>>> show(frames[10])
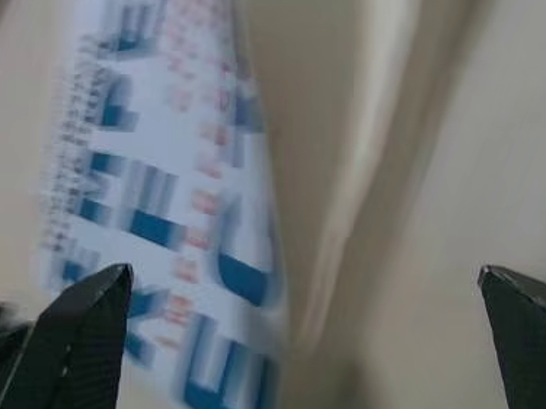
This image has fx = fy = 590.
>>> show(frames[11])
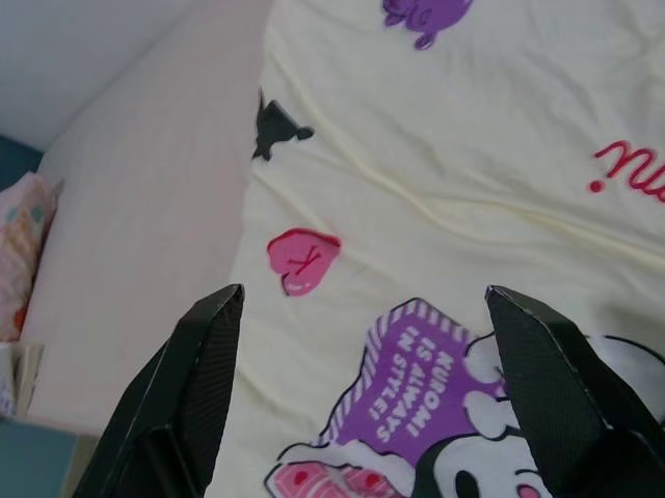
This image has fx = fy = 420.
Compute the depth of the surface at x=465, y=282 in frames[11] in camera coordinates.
Relative to the camera, the surface at x=465, y=282 in frames[11] sits at a depth of 247 mm.

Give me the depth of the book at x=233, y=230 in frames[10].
Seen from the camera, the book at x=233, y=230 in frames[10] lies at a depth of 143 mm.

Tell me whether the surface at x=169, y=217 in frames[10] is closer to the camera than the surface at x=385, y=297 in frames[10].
no

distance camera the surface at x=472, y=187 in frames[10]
From the lens, the surface at x=472, y=187 in frames[10] is about 117 mm away.

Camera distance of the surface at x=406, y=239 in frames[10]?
Relative to the camera, the surface at x=406, y=239 in frames[10] sits at a depth of 125 mm.

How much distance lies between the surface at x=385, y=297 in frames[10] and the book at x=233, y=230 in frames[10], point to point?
The actual distance between the surface at x=385, y=297 in frames[10] and the book at x=233, y=230 in frames[10] is close to 40 mm.

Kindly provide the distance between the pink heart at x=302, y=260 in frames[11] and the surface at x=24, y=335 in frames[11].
Taking depth into account, the pink heart at x=302, y=260 in frames[11] and the surface at x=24, y=335 in frames[11] are 994 mm apart.

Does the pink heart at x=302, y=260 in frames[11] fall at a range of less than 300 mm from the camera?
no

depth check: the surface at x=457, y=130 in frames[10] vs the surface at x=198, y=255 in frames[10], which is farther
Comparing how far the surface at x=457, y=130 in frames[10] and the surface at x=198, y=255 in frames[10] are from the camera, the farther is the surface at x=198, y=255 in frames[10].

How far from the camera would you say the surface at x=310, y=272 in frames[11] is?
Seen from the camera, the surface at x=310, y=272 in frames[11] lies at a depth of 345 mm.

